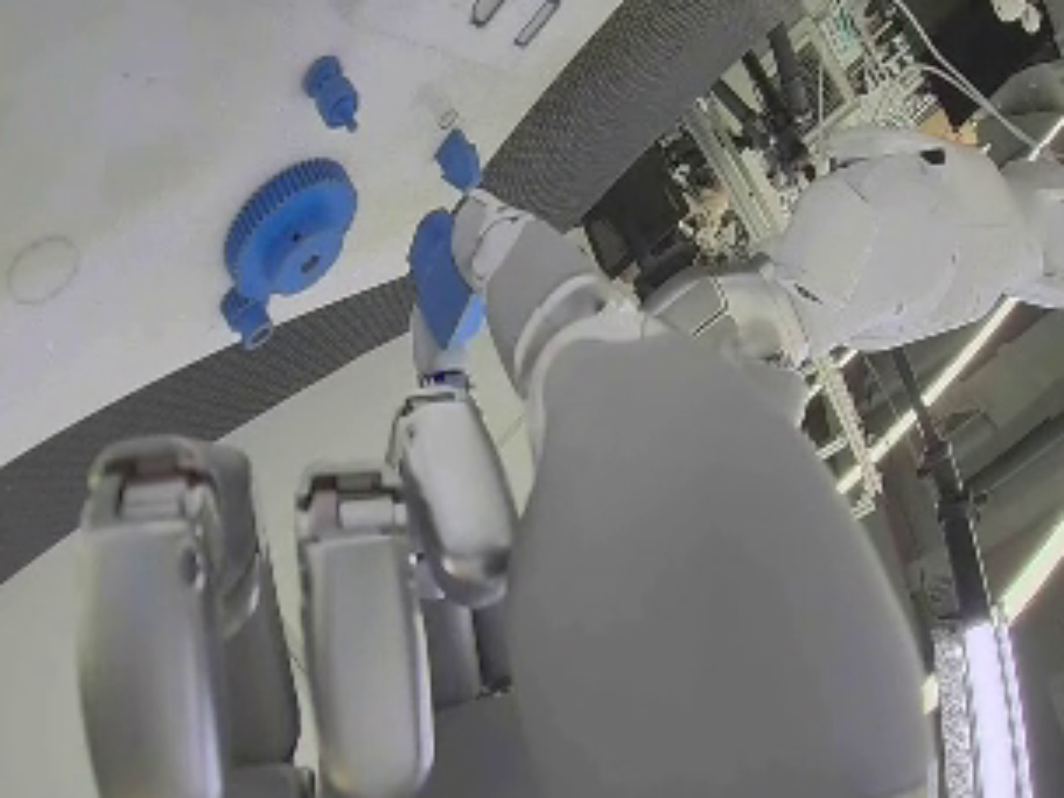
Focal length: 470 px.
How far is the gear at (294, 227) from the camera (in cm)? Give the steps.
Actual span ≈ 6.2 cm
Edge pixels: (235, 287), (346, 176)
Span in pixels = √((346 - 235)² + (287 - 176)²) = 157 px
Distance from the camera = focal length · actual span / span in pixels = 470 · 6.2 / 157 = 18.6 cm
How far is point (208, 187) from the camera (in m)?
0.14
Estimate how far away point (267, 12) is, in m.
0.10
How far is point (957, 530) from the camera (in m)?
0.54
